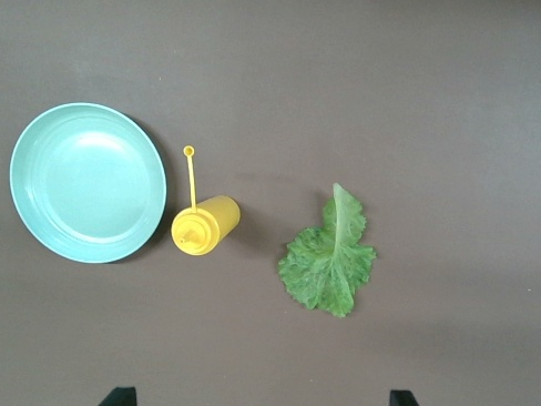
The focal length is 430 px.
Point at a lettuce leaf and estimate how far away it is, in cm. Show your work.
Location: (328, 259)
Edge pixels: (299, 303), (365, 218)
Span in pixels = sqrt((365 - 299)^2 + (303 - 218)^2) = 108 px
True span ≈ 14.3 cm
Depth = focal length * true span / span in pixels = 430 * 14.3 / 108 = 56.9 cm
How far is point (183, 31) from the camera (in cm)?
51.7
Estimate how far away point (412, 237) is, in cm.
55.5
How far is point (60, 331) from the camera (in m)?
0.60
